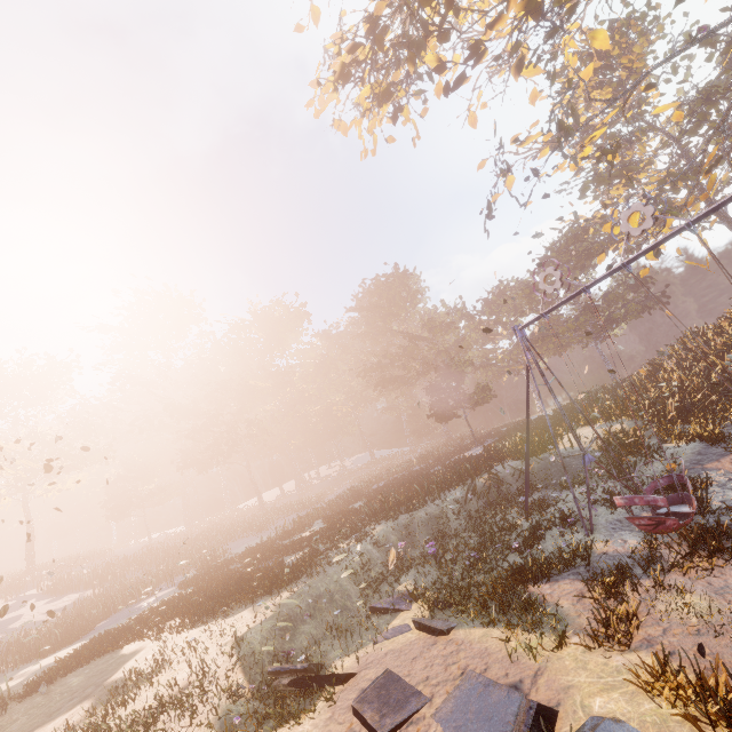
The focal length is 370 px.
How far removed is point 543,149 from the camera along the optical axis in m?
17.2

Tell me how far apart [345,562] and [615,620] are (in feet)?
31.0

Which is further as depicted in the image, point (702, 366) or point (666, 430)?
point (702, 366)

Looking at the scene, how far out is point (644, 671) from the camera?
5172 millimetres

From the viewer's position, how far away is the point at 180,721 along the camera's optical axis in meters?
7.85

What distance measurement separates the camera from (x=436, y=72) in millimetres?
17422

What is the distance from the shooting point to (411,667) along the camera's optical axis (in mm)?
7484

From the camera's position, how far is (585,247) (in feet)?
133

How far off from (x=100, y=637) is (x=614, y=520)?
22.0m

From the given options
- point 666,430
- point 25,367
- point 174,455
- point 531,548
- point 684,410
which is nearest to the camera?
point 531,548

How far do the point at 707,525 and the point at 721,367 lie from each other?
15682 millimetres

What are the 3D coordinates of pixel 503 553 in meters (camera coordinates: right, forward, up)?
(3.99, 10.60, -5.42)

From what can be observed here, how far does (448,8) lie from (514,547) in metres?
19.9

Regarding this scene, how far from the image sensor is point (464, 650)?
24.0 ft

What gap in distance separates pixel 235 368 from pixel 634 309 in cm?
5578

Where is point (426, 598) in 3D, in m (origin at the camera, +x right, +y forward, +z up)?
(1.63, 9.95, -6.33)

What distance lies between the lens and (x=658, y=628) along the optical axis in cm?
584

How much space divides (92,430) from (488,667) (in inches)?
2084

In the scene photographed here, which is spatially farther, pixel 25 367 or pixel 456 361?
pixel 25 367

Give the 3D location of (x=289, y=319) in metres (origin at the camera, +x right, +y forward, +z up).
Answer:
(-14.52, 69.88, 8.84)

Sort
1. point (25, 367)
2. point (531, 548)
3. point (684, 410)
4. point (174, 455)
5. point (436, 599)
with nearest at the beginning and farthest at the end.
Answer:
1. point (436, 599)
2. point (531, 548)
3. point (684, 410)
4. point (25, 367)
5. point (174, 455)

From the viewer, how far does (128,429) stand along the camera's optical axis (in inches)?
2175

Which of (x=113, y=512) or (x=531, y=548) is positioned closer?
(x=531, y=548)
